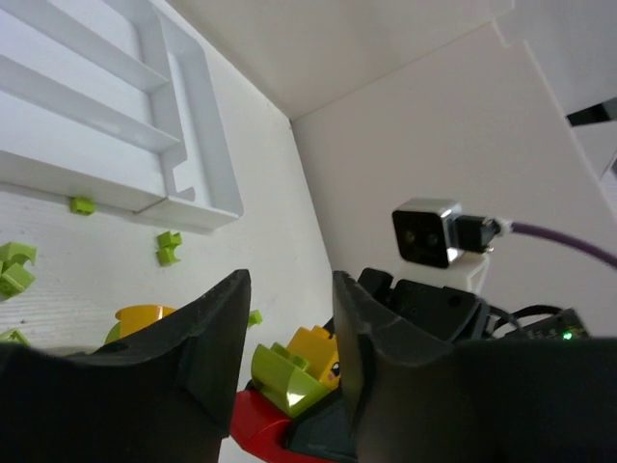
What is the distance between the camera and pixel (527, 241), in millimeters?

About 733 mm

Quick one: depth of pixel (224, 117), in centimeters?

About 61.1 cm

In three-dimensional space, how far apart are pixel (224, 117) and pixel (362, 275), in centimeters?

About 45.3 cm

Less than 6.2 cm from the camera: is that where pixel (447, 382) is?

Yes

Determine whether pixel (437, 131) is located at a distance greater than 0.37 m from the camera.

Yes

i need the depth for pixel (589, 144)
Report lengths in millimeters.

About 1371 mm

